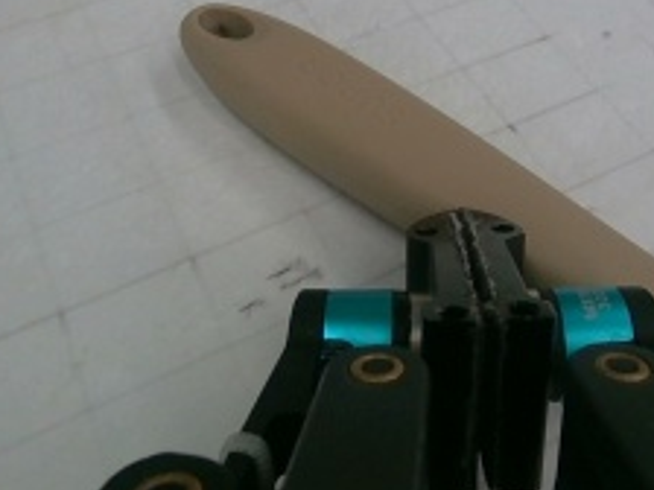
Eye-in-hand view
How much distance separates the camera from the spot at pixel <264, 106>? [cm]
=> 11.6 centimetres.
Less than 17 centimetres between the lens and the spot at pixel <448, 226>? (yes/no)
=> Yes.
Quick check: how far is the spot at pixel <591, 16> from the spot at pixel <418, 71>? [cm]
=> 4.8 centimetres.
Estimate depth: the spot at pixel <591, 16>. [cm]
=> 15.0 centimetres.
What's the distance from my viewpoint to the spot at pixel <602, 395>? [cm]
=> 6.0 centimetres.
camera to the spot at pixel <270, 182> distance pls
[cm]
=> 12.8 centimetres.
